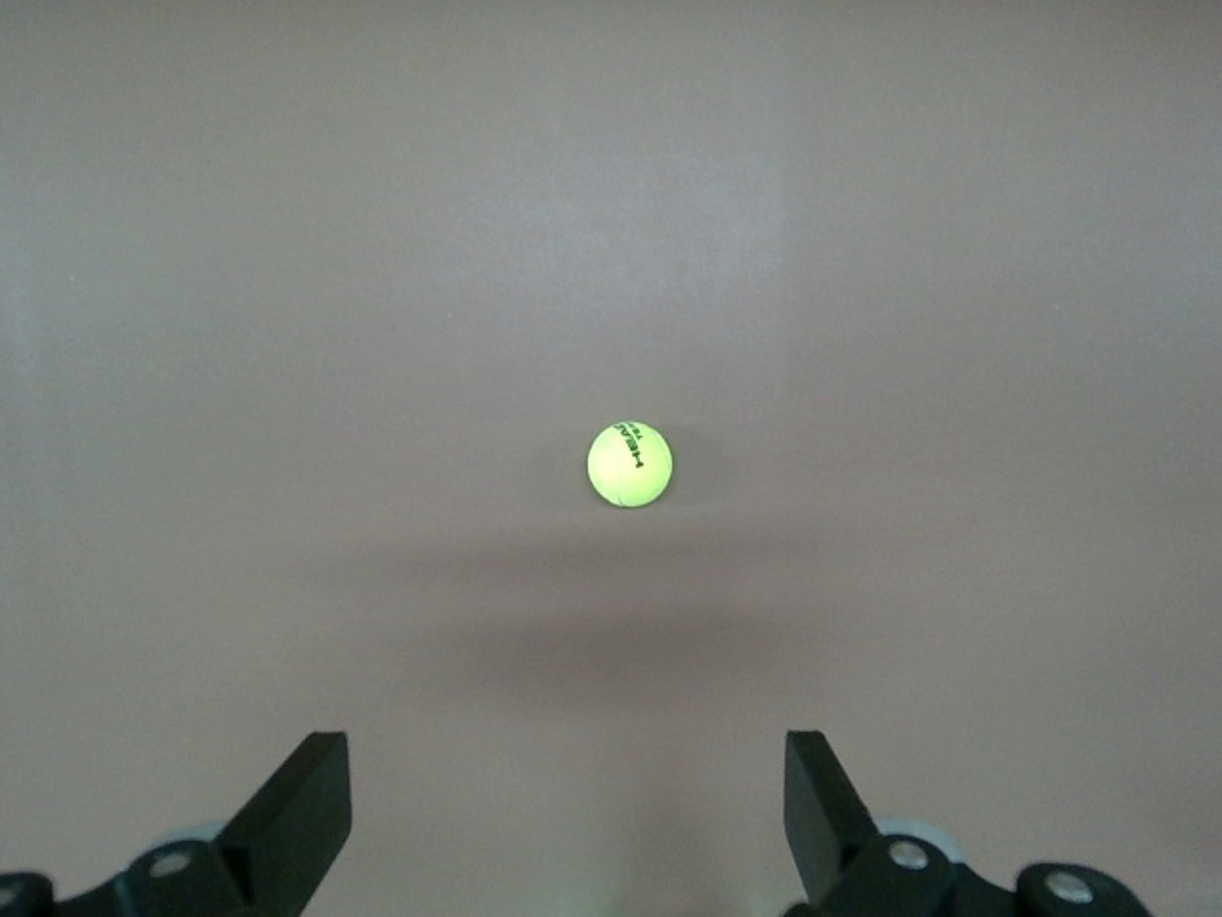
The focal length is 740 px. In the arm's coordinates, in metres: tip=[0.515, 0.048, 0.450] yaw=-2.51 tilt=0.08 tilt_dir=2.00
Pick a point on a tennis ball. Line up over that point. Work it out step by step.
Tennis ball: pixel (631, 463)
Spot straight below the gripper: (612, 459)
Error right in the picture ≈ 0.014 m
Error up in the picture ≈ -0.003 m
Picture right, in the arm's axes = (cos(yaw), sin(yaw)) = (cos(-2.51), sin(-2.51)) = (-0.807, -0.590)
Picture up, in the arm's axes = (-sin(yaw), cos(yaw)) = (0.590, -0.807)
Move = error right · picture right + error up · picture up = 0.014 · (-0.807, -0.590) + (-0.003) · (0.590, -0.807) = (-0.013, -0.006) m
Target = tip + move = (0.515, 0.048) + (-0.013, -0.006) = (0.502, 0.042) m
Length of the move = √((-0.013)² + (-0.006)²) = 0.014 m
Lined up already (within 0.02 m)? 0.014 < 0.02, so yes
